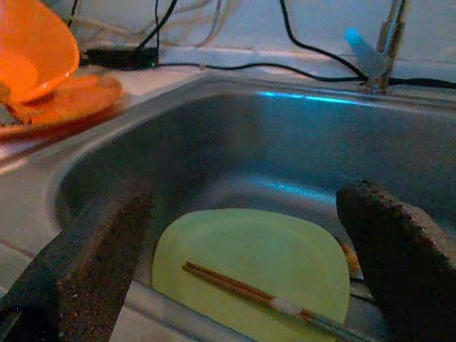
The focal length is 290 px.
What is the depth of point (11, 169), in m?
0.21
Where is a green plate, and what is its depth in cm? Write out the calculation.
Pixel: (256, 263)
Opposite edges: (156, 248), (349, 298)
Size in the image = sqrt((349 - 156)**2 + (298 - 248)**2) = 199 px
Physical size ~ 22.7 cm
Distance = focal length * physical size / size in the image = 290 * 22.7 / 199 = 33.1 cm
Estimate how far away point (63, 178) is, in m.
0.22
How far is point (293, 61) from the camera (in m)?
0.47
